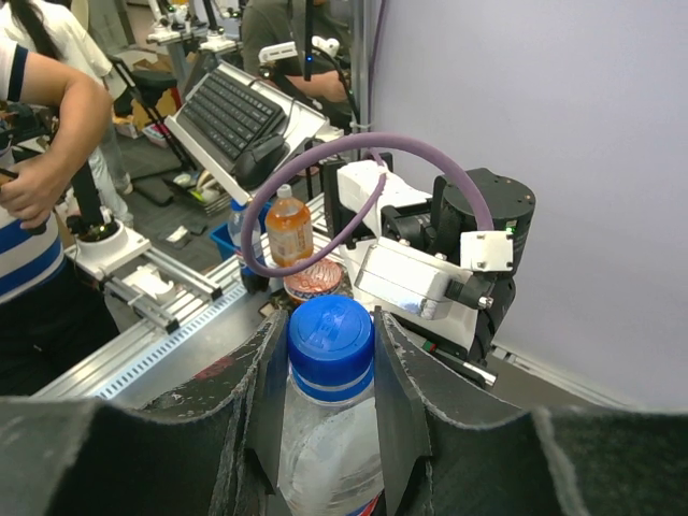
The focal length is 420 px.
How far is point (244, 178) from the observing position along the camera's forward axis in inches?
26.76

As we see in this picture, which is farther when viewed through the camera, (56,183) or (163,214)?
(163,214)

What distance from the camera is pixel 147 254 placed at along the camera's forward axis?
1.052m

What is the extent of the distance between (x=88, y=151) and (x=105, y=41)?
14.142ft

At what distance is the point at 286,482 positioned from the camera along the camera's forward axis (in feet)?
0.563

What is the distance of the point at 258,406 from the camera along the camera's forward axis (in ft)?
0.302

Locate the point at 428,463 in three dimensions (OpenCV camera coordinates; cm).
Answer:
(1.5, 3.6, 7.5)

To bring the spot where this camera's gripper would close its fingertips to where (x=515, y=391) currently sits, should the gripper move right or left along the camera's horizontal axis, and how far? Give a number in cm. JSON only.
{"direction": "right", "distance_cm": 3.7}

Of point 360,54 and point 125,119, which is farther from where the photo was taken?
point 125,119

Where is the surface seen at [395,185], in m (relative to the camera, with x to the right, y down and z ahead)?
(0.054, -0.080, 0.443)

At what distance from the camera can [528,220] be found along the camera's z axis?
9.93 inches

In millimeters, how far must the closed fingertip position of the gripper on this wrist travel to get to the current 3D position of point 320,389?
24

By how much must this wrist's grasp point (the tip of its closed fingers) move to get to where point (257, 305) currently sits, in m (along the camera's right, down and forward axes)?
(-0.186, 0.077, 0.776)

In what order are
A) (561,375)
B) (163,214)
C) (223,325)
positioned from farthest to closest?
(163,214) → (561,375) → (223,325)

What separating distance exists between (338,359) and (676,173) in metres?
0.609

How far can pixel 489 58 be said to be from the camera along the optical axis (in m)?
0.602

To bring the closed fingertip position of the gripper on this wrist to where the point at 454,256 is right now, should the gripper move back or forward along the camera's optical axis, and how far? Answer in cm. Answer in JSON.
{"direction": "forward", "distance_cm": 13.6}

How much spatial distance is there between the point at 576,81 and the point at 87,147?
92.4cm

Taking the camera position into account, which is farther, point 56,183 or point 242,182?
point 56,183

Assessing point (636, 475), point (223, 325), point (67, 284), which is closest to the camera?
point (636, 475)

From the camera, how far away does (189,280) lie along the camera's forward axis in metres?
0.969

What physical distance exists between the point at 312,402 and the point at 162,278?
951mm

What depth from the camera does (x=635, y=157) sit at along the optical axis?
1.826 feet

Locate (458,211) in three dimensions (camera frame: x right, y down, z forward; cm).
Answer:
(6.9, -3.0, 25.4)

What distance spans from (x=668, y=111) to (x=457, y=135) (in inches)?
11.11

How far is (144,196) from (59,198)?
2.103 metres

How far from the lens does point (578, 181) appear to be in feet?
2.026
